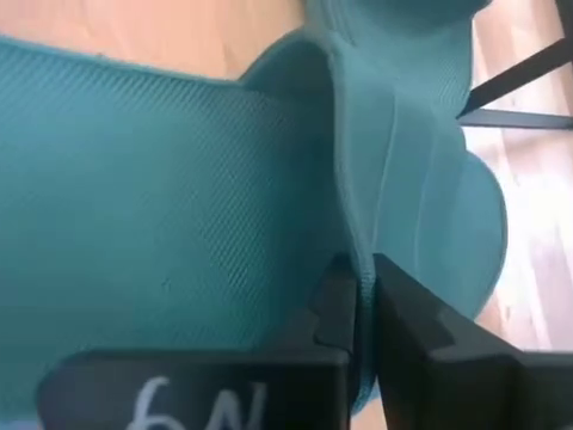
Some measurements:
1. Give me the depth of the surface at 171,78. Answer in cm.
Approximately 12.3 cm.
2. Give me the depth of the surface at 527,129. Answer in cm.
Approximately 26.2 cm.
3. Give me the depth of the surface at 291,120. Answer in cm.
Approximately 13.3 cm.
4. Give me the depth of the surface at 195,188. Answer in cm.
Approximately 12.3 cm.
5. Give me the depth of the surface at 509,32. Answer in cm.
Approximately 27.5 cm.
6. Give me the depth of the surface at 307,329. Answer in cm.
Approximately 6.5 cm.
